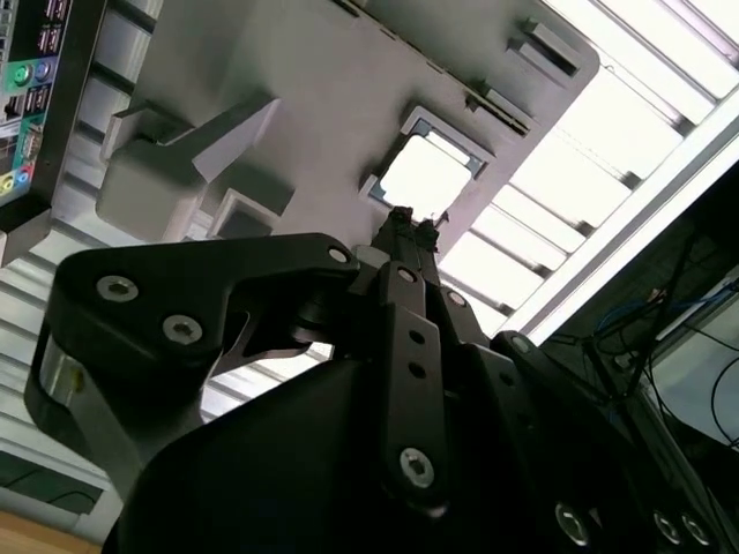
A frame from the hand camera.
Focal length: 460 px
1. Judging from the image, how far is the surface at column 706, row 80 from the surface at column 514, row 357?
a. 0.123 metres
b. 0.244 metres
b
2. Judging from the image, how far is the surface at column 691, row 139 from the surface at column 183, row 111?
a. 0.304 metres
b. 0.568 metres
a
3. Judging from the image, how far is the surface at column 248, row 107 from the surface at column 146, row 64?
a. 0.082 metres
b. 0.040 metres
a
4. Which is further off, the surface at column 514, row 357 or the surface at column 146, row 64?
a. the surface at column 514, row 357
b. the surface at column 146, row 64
b
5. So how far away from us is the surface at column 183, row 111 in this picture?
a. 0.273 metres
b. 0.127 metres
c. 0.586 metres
a
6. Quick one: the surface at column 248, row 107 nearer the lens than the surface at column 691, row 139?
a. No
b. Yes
b
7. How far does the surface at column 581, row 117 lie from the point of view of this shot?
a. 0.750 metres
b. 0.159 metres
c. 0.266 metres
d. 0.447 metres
c
